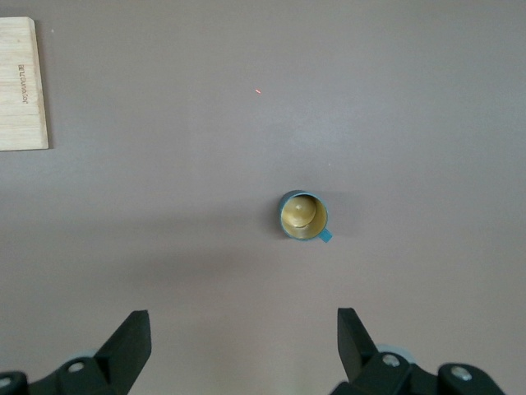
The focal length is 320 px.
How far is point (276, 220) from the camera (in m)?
0.635
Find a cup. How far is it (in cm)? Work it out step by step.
Pixel: (304, 213)
Opposite edges: (279, 216), (328, 216)
Span in the image = 328 − 279 = 49 px
Physical span ≈ 9.5 cm
Depth = focal length × physical span / span in the image = 320 × 9.5 / 49 = 62.0 cm
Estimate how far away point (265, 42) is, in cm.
59.8
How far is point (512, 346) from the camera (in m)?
0.661
